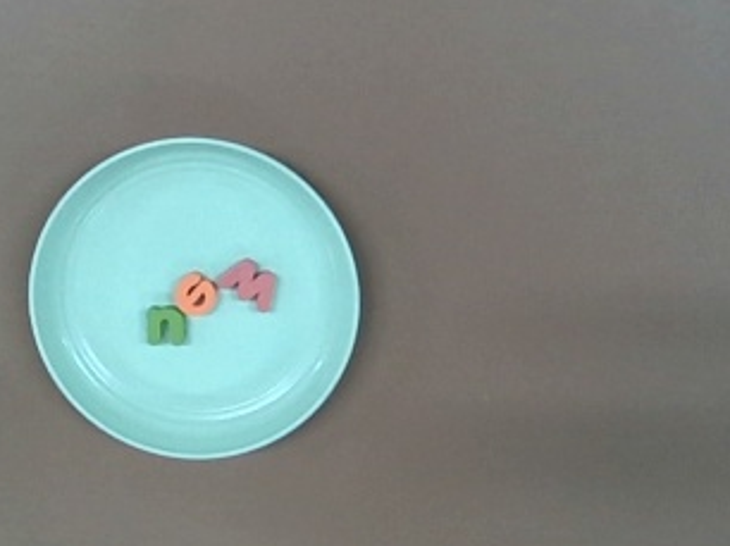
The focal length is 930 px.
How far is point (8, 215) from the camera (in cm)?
57.5
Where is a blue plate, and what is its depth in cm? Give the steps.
Position in the image: (168, 211)
Opposite edges: (29, 299), (359, 299)
Size in pixels = 359 - 29 = 330 px
True size ~ 19.9 cm
Depth = focal length * true size / size in pixels = 930 * 19.9 / 330 = 56.1 cm
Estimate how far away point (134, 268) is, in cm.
56.9
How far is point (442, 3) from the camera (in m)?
0.539
